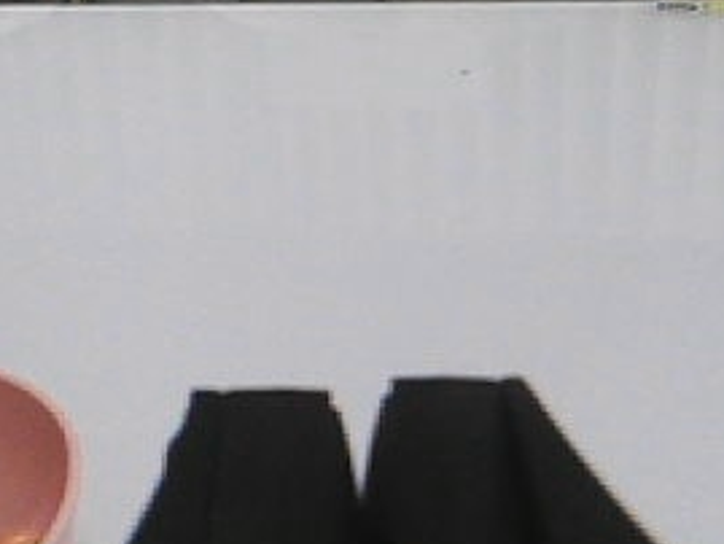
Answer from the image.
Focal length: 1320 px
**Question:** From the camera, how far is the spot at column 362, row 421, in centimeters?
**Answer:** 46.1 centimeters

**Question:** Okay, the spot at column 224, row 340 versus the spot at column 157, row 98: which one's closer to the camera?
**Answer:** the spot at column 224, row 340

**Question:** Tell me the distance from the viewpoint to the spot at column 213, row 187. Report lengths in centimeters.
**Answer:** 62.8 centimeters

**Question:** Quick one: the spot at column 372, row 351 nearer the lens than the spot at column 698, row 480?
**Answer:** no

**Question:** Looking at this photo, what's the depth of the spot at column 706, row 372, in centimeters?
**Answer:** 48.6 centimeters

